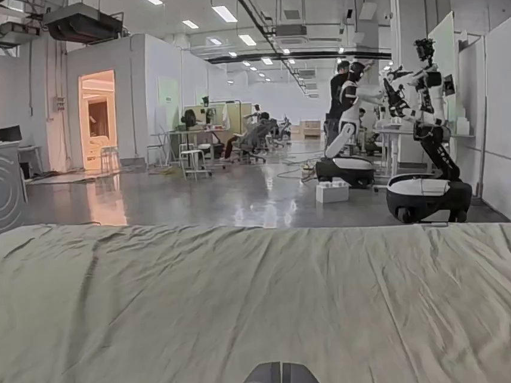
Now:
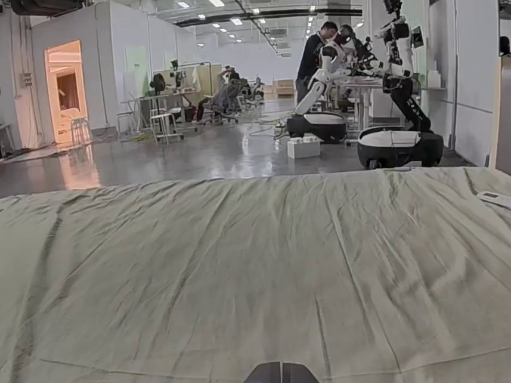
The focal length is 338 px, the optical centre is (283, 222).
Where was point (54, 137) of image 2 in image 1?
[83, 163]
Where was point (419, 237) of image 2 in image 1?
[463, 300]
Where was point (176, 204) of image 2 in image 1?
[216, 252]
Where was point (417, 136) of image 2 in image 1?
[447, 185]
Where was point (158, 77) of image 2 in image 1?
[189, 113]
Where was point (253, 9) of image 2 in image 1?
[284, 50]
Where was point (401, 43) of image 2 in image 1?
[433, 92]
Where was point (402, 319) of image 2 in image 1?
out of view
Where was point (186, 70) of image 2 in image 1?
[216, 107]
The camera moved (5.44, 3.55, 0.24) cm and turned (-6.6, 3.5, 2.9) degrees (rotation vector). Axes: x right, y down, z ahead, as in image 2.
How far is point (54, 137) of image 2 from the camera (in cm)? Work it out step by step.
In image 1: (83, 163)
Lens distortion: too large to triangulate
Depth ≈ 613.7 cm
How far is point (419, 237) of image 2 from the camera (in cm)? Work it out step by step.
In image 1: (463, 300)
Lens distortion: too large to triangulate
Depth ≈ 59.5 cm
